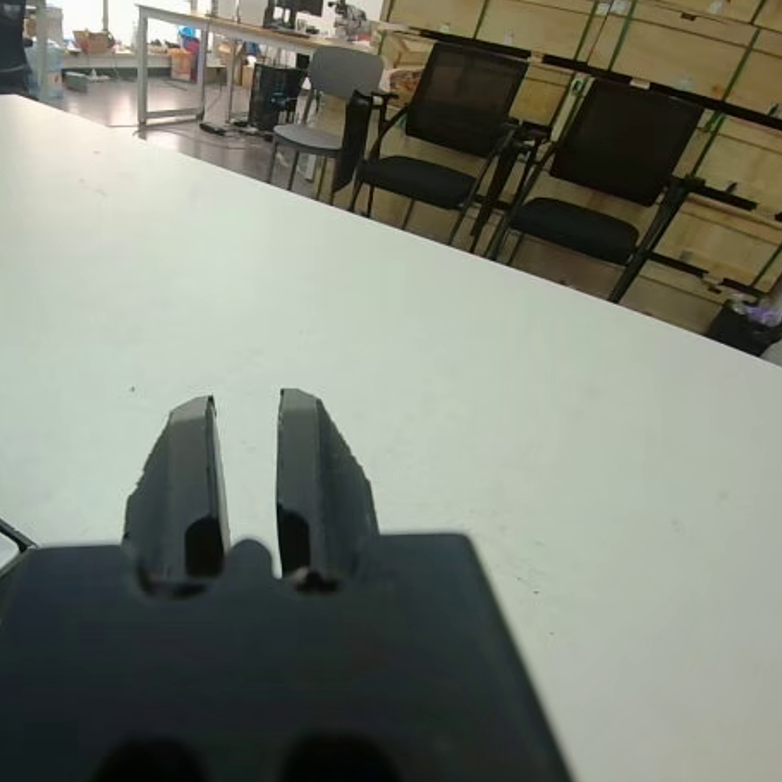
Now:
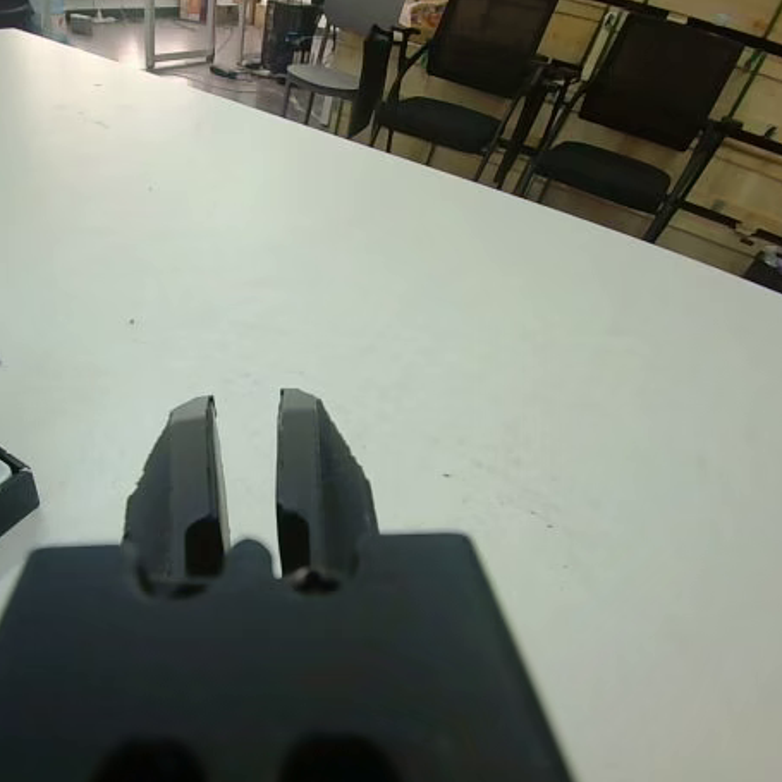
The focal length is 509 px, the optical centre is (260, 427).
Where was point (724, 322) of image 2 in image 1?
[691, 382]
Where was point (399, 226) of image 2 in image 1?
[383, 291]
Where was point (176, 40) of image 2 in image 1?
[167, 98]
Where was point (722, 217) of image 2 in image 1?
[690, 267]
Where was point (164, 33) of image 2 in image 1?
[155, 92]
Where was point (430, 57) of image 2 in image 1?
[408, 119]
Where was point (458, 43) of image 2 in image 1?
[434, 107]
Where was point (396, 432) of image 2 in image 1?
[385, 499]
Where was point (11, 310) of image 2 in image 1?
[14, 379]
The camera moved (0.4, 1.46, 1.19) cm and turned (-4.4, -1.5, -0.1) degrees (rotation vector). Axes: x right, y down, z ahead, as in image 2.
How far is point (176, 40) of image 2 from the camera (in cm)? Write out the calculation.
Same point in image 1: (167, 98)
Lens distortion: small
Without the rotation = (167, 98) rotated by (4.4, 1.5, 0.1) degrees = (177, 41)
Disparity in x = 177 − 176 = 1 px, too small to triangulate
Depth by eye ≈ 366.9 cm
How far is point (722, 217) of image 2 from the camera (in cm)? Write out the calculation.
Same point in image 1: (690, 267)
Lens distortion: too large to triangulate
Depth by eye ≈ 184.7 cm
